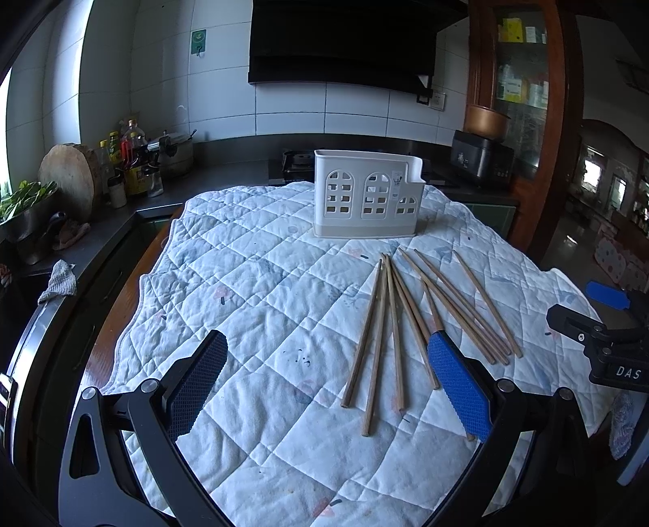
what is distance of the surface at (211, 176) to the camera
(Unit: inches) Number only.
33.9
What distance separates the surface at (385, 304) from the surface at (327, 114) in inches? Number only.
42.8
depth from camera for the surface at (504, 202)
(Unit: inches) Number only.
35.9
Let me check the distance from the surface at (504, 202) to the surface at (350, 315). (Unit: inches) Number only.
41.7
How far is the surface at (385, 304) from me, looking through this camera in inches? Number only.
12.1
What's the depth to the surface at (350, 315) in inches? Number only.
11.3
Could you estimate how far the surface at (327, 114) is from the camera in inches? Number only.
42.1
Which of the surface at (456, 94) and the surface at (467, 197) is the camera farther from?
surface at (456, 94)
